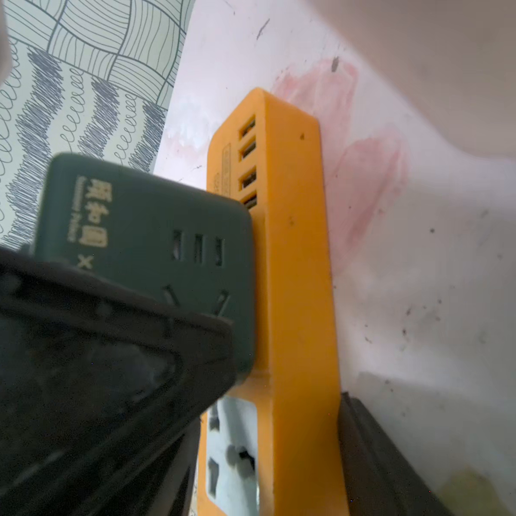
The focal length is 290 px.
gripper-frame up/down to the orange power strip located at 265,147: 2.9in up
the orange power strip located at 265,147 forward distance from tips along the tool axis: 1.9in
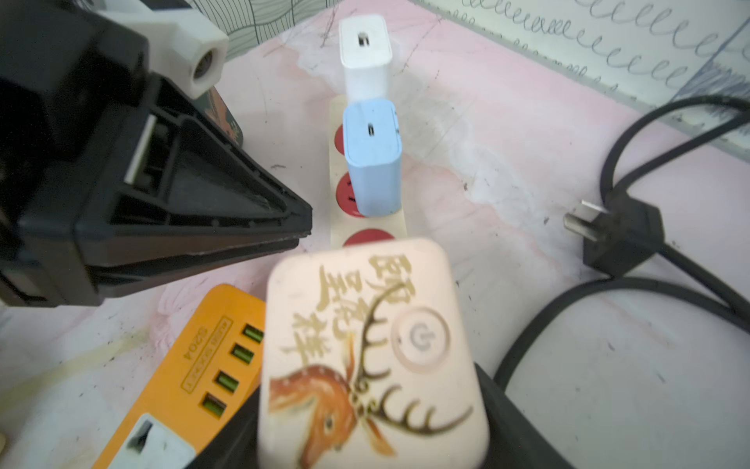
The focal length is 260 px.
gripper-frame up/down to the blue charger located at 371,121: 2.9in up
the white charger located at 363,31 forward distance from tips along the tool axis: 4.3in
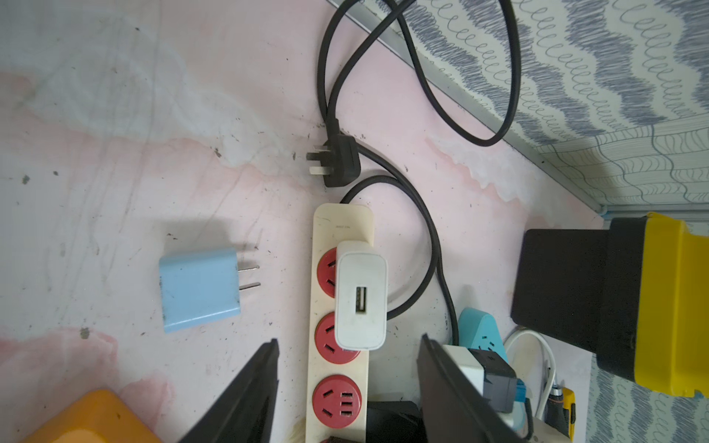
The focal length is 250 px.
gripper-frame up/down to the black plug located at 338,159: 1.5in up
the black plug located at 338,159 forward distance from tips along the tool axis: 4.9in
